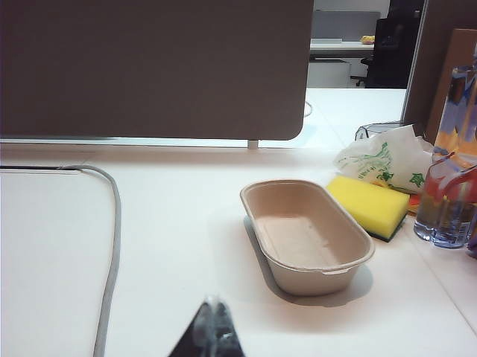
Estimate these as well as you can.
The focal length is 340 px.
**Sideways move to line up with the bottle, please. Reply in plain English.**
Roughly 0.231 metres right for the bottle.

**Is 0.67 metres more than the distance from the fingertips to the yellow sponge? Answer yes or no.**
yes

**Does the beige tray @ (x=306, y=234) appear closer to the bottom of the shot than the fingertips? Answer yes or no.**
No.

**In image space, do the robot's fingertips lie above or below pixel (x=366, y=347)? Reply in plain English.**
The robot's fingertips appear above pixel (x=366, y=347) in the image.

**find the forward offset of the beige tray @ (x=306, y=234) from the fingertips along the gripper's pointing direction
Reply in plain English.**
Approximately 0.256 metres.

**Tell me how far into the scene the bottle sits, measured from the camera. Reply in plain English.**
Maybe 0.373 metres.

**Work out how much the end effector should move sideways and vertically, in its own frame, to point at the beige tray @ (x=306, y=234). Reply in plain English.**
It's 0.082 metres right and 0.195 metres down in the gripper's frame.

